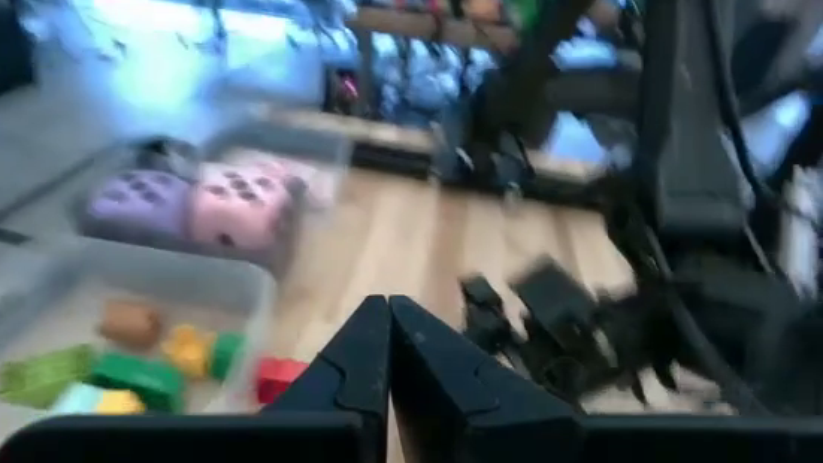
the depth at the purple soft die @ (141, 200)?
436 mm
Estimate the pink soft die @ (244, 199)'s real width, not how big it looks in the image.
93 mm
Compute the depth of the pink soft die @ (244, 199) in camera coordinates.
454 mm
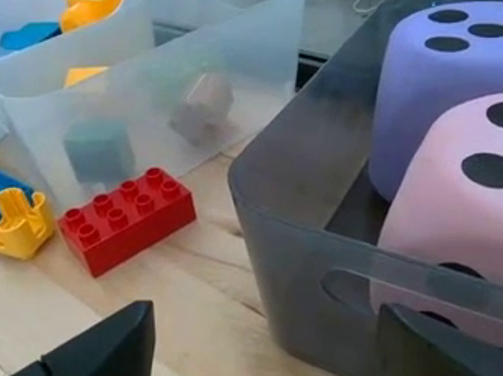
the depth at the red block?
251 mm
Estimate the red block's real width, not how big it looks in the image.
36 mm
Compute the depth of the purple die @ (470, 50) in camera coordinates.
196 mm
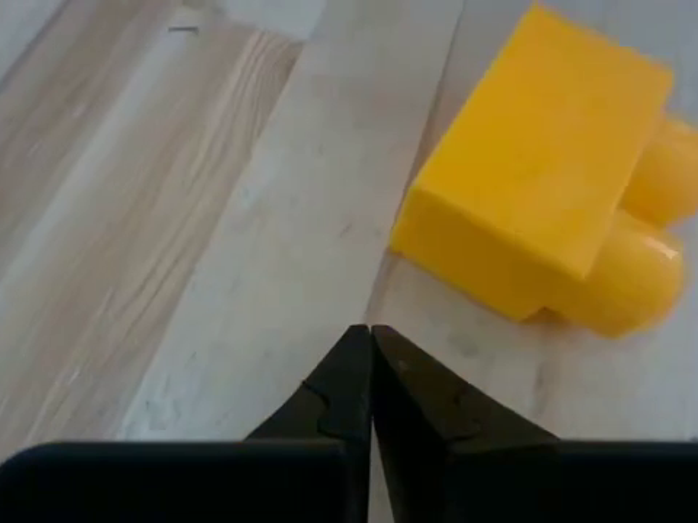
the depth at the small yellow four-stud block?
98 mm
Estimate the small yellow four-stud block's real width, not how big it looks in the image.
55 mm
